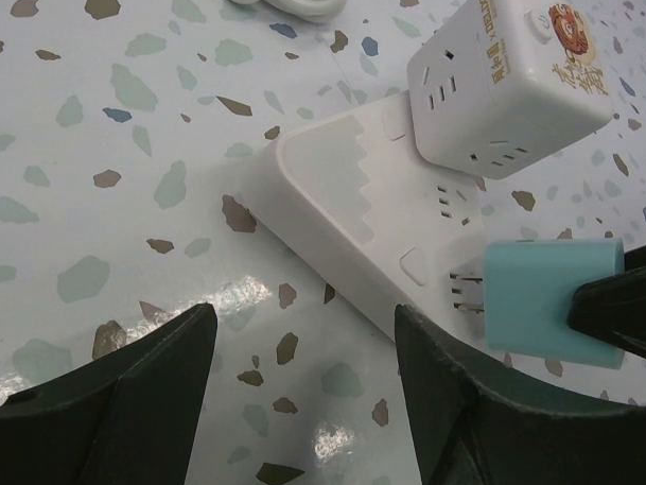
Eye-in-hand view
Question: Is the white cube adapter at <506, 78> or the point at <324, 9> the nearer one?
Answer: The white cube adapter at <506, 78> is closer.

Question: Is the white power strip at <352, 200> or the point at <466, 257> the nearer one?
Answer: The white power strip at <352, 200> is closer.

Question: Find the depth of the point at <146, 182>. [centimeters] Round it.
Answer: Maybe 18 centimeters.

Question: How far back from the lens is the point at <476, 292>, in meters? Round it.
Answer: Depth: 0.18 meters.

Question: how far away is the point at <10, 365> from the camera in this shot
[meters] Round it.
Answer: Close to 0.14 meters.

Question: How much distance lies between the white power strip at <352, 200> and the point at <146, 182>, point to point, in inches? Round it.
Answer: Estimated: 3 inches.

